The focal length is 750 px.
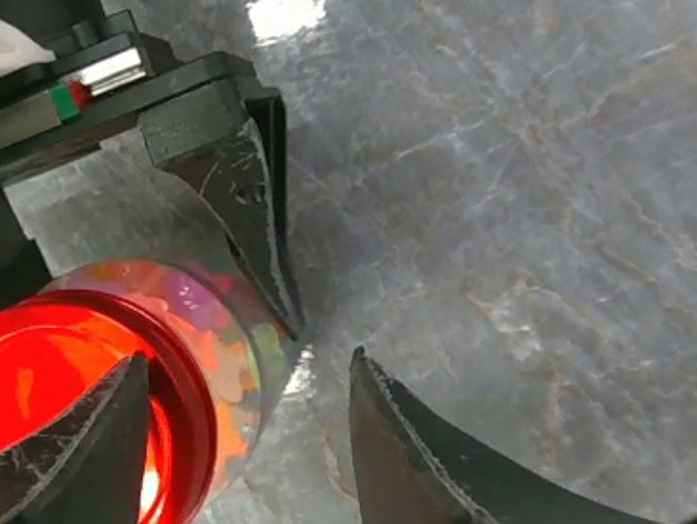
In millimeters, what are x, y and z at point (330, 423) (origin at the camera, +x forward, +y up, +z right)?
(286, -62, -7)

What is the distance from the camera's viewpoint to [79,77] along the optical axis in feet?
0.49

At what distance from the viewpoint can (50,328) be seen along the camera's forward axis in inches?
5.95

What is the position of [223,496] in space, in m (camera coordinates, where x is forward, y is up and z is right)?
(0.291, -0.093, -0.050)

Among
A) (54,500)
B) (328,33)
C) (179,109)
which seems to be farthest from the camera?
(328,33)

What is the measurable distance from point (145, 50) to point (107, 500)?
0.307 ft

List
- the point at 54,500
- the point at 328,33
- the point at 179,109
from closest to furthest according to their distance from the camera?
the point at 54,500
the point at 179,109
the point at 328,33

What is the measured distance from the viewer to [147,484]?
0.486 ft

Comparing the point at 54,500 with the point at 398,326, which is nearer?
the point at 54,500

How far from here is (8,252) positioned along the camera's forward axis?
0.23 metres

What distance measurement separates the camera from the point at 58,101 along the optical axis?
145mm

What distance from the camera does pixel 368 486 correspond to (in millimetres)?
127

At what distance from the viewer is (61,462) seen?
3.51 inches

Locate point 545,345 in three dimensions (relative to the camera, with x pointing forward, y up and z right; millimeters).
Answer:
(280, -31, 71)

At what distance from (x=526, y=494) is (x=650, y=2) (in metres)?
0.23

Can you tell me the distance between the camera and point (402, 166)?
276mm

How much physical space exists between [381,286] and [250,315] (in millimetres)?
77

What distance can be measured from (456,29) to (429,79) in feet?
0.06

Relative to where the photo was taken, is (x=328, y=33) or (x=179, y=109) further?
(x=328, y=33)

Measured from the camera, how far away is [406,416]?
0.366 feet

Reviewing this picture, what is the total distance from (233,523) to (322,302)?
9.6cm

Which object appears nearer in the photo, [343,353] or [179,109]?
[179,109]

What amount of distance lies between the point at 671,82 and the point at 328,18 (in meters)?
0.12
